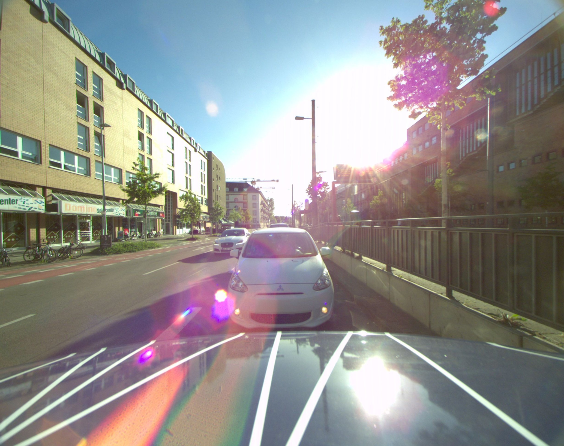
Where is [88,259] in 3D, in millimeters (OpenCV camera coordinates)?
(-11563, 2179, 12360)

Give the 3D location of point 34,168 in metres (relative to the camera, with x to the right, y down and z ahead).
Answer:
(-17.57, -3.82, 14.75)

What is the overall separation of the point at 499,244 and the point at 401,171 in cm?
4089

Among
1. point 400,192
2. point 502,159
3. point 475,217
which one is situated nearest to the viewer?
point 502,159

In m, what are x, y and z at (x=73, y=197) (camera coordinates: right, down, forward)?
(-17.79, -2.13, 17.73)

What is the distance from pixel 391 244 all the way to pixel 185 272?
23.6ft

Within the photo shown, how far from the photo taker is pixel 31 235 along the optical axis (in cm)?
1501

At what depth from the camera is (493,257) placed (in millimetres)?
1956

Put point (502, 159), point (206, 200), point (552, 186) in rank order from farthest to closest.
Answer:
point (206, 200)
point (502, 159)
point (552, 186)

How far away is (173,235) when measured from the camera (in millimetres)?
34951

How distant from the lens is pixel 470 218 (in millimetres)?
30179

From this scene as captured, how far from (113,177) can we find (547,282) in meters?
28.9

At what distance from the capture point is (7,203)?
12859 mm

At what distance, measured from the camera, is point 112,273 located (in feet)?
27.2

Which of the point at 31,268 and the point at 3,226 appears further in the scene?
the point at 3,226

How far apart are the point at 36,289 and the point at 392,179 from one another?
58.8 meters

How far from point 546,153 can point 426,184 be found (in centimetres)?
1974

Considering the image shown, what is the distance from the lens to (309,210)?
23.6m

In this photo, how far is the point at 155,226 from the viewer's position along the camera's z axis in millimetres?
30385

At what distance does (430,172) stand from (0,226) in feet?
179

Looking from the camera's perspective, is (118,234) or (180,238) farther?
(180,238)

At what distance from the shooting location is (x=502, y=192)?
2587 centimetres

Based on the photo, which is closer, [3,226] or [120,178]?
[3,226]
